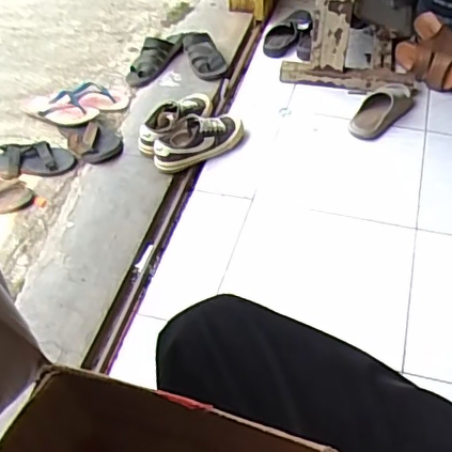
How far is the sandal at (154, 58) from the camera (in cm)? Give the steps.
Edges: (178, 34), (131, 87)
True span ≈ 20.4 cm
Span in the image = sqrt((178 - 131)^2 + (87 - 34)^2) = 71 px
Focal length ≈ 600 px
Depth = focal length * true span / span in the image = 600 * 20.4 / 71 = 172.4 cm
